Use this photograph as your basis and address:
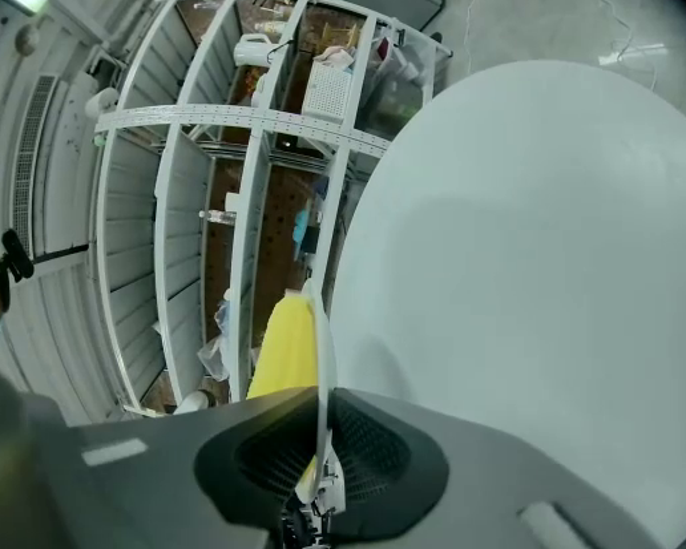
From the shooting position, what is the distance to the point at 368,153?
91.6 centimetres

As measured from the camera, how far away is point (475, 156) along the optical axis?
13.1 cm

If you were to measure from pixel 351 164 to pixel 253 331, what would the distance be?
5.159 ft

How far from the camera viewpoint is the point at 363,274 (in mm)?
305

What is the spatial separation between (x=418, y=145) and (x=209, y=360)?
4.634ft

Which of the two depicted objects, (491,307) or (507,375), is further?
(491,307)

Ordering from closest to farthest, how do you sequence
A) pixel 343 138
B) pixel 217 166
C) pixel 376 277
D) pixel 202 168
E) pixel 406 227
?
pixel 406 227 < pixel 376 277 < pixel 343 138 < pixel 202 168 < pixel 217 166

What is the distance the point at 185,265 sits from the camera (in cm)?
107.4

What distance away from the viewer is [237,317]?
94.3cm

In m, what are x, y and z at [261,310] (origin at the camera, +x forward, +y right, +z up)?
(1.585, -0.688, -0.299)

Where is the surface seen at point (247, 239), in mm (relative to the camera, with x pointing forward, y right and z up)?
(1000, -505, 191)

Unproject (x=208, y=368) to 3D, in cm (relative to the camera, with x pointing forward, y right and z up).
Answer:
(104.4, -86.7, -60.2)

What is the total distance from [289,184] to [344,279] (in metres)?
1.310

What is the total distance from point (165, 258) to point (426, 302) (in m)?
1.135

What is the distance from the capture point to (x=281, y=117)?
775 millimetres

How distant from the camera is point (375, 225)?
0.936ft

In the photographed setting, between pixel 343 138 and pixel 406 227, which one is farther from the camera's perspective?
pixel 343 138

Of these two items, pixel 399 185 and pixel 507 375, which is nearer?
pixel 507 375

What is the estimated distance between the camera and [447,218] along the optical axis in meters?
0.159

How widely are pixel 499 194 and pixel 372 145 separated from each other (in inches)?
38.86

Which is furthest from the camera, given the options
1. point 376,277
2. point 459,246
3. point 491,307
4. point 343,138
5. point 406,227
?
point 343,138

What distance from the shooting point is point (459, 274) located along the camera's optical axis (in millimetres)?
143

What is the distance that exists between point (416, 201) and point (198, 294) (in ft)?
5.520
